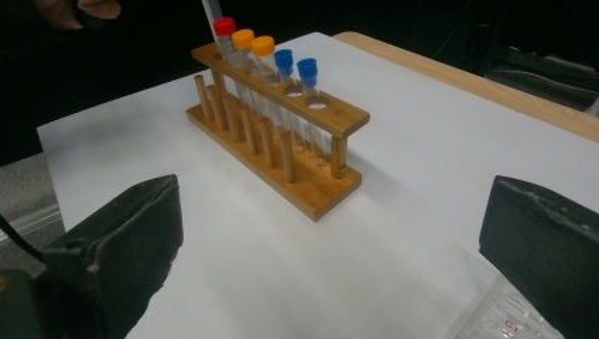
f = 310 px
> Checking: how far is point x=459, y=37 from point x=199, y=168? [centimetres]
148.3 centimetres.
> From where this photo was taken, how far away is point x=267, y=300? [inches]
9.1 inches.
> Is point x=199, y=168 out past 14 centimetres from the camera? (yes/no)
Yes.
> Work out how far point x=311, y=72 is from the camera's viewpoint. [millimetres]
247 millimetres.
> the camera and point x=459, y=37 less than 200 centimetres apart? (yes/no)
Yes.
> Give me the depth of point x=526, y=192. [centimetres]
7.1 centimetres.
